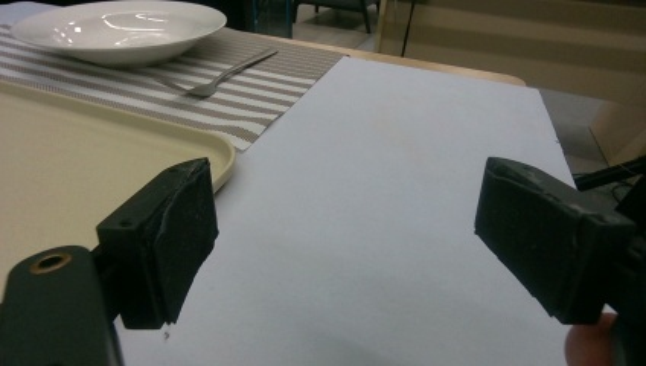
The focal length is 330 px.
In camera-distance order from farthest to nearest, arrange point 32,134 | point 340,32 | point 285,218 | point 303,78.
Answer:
point 340,32 > point 303,78 > point 32,134 > point 285,218

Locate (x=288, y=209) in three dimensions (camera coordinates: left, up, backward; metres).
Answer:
(0.020, -0.016, -0.197)

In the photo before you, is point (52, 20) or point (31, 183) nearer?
point (31, 183)

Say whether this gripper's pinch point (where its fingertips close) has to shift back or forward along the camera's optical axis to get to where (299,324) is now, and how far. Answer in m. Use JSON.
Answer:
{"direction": "forward", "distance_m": 0.030}

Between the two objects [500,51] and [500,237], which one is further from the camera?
[500,51]

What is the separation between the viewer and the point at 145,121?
0.808 feet

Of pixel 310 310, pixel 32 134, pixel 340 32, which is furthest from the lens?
pixel 340 32

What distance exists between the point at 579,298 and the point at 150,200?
3.80 inches

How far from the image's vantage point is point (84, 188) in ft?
0.647

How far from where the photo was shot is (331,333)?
0.140 metres

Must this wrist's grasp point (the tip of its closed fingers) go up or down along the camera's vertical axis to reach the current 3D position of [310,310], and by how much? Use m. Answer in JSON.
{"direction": "down", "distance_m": 0.050}

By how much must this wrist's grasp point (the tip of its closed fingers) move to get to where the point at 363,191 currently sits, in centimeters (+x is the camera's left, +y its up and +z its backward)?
(-1.7, 0.1, -10.1)

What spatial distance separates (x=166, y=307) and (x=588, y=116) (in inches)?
100.64

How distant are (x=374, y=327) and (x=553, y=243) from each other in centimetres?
8.9

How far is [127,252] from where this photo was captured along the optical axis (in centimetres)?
6.5

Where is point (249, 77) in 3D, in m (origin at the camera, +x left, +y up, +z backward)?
(0.078, 0.112, -0.352)

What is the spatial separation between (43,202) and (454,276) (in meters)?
0.229

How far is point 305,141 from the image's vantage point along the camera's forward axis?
25.7 cm

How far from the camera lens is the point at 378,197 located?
0.210m

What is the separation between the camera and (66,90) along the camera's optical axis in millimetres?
304

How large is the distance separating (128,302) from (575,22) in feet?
5.253

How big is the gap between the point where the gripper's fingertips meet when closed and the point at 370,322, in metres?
0.064

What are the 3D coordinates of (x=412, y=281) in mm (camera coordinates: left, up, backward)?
(-44, -48, -162)

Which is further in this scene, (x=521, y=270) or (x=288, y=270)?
(x=288, y=270)

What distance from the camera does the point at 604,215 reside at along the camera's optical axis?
2.64 inches

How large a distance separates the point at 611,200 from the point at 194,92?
166.8 cm

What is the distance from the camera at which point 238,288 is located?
0.506 feet
